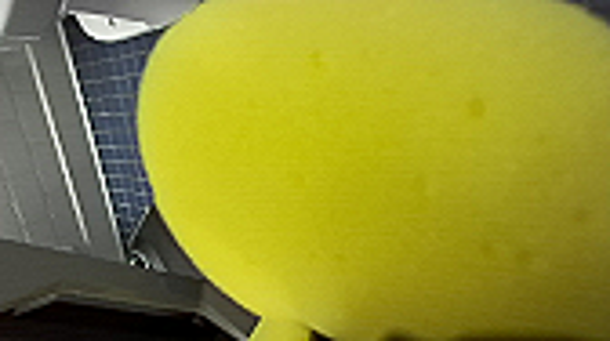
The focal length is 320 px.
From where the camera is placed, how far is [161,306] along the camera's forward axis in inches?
11.36

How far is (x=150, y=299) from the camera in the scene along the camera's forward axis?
0.940ft

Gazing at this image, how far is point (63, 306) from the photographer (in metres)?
0.25

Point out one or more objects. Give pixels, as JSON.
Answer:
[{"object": "dark blue mosaic floor", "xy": [110, 117]}]

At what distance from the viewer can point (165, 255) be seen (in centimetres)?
54.1
